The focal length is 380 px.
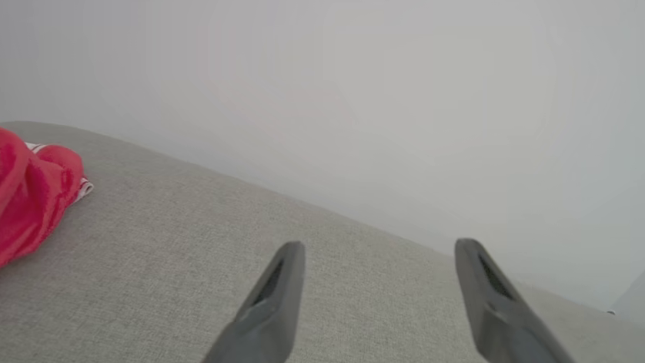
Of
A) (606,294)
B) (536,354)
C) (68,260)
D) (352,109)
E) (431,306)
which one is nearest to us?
(536,354)

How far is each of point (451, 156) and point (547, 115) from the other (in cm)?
16.2

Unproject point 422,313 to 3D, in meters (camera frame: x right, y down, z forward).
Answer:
(0.089, 0.119, 0.327)

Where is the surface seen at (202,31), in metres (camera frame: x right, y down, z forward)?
(-0.156, -0.196, 0.530)

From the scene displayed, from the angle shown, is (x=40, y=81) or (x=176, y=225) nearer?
(x=176, y=225)

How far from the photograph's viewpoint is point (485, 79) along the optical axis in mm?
529

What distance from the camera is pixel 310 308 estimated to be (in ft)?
0.976

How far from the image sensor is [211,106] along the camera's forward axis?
57.2 centimetres

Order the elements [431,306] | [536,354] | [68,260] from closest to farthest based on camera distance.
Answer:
[536,354], [68,260], [431,306]

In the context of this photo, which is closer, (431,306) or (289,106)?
(431,306)

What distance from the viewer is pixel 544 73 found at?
51.9 centimetres

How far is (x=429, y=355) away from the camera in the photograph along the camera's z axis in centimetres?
28.6

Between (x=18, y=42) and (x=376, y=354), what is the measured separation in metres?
0.614

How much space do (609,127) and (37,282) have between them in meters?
0.719

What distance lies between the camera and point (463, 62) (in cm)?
52.0

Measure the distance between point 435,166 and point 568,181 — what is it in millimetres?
238

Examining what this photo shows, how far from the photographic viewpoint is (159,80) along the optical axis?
1.845 ft

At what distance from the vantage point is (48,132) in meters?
0.452

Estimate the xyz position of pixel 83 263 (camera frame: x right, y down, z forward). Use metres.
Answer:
(-0.164, 0.057, 0.285)

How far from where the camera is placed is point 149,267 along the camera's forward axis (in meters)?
0.295

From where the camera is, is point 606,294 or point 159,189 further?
point 606,294

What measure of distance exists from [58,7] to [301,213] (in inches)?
16.60

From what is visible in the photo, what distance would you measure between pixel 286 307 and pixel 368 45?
49.1 cm
